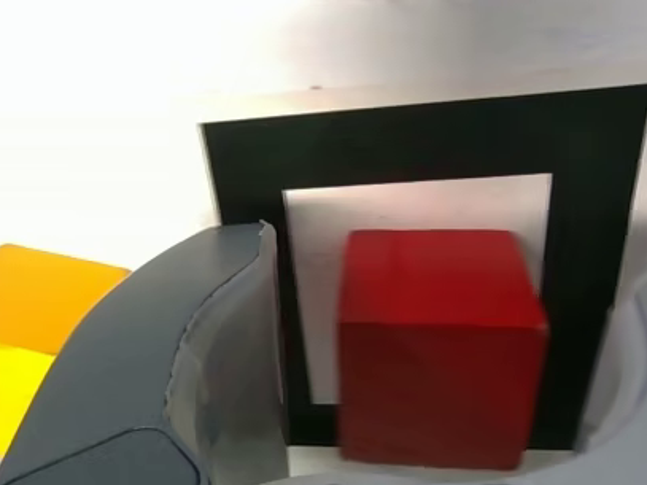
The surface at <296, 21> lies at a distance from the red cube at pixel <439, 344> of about 7 cm.
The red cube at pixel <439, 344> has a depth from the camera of 12 cm.
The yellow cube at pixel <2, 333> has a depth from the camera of 14 cm.
